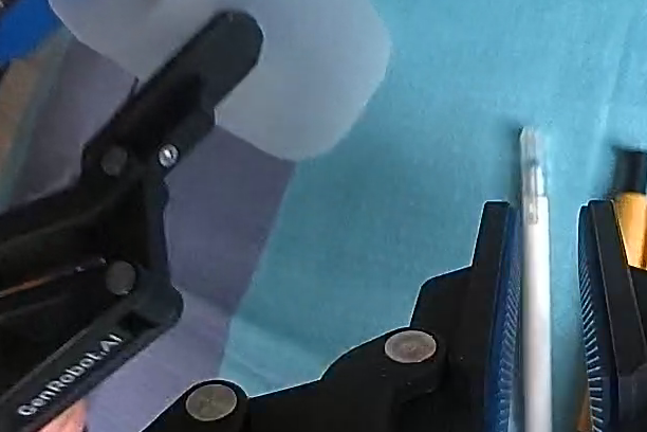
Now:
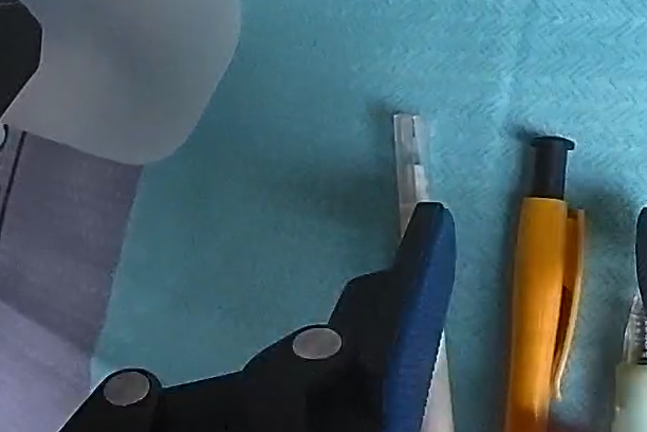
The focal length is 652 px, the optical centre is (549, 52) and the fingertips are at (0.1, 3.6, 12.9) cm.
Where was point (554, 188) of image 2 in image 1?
[639, 188]
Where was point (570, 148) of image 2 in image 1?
out of view
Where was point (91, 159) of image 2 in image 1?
[254, 152]
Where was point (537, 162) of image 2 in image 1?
[627, 169]
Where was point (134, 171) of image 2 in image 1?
[289, 165]
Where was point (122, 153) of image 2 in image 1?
[281, 149]
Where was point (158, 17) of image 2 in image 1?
[336, 42]
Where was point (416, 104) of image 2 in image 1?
[535, 122]
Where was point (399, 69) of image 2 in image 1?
[521, 96]
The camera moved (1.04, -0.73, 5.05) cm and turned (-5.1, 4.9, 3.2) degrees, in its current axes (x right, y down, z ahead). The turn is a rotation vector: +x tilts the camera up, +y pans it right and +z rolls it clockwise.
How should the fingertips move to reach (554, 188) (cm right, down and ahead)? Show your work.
Match in image 1: (639, 188)
Lens distortion: small
Without the rotation = (639, 188) rotated by (5.1, -4.9, -3.2) degrees = (588, 124)
Shift in y = 124 − 188 = -64 px
Pixels from centre = 124 − 52 = 72 px
Depth = (focal length × move down − pixels from centre × move ahead) / shift = (652 × (-0.73) − 72 × 5.05) / (-64) = (-475.96 − 363.6) / (-64) = -839.56 / (-64) = 13.1 cm
Right of the camera = (x − centre x) × depth / focal length = (554 − 549) × 13.1 / 652 = 0.1 cm
Down from the camera = (y − centre y) × depth / focal length = (188 − 52) × 13.1 / 652 = 2.7 cm
Offset = (right, down, depth) − fingertips = (0.1, 2.7, 13.1) − (0.1, 3.6, 12.9) = (0.0, -0.9, 0.2) cm
Between the fingers? yes
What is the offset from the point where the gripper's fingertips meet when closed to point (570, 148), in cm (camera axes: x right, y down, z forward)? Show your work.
Match in image 1: out of view, so can't triangulate
Depth ≈ 13.8 cm
Right of the camera = (x − centre x) × depth / focal length = (570 − 549) × 13.8 / 652 = 0.4 cm
Down from the camera = (y − centre y) × depth / focal length = (148 − 52) × 13.8 / 652 = 2.0 cm
Offset = (right, down, depth) − fingertips = (0.4, 2.0, 13.8) − (0.1, 3.6, 12.9) = (0.3, -1.6, 0.9) cm
Between the fingers? maybe
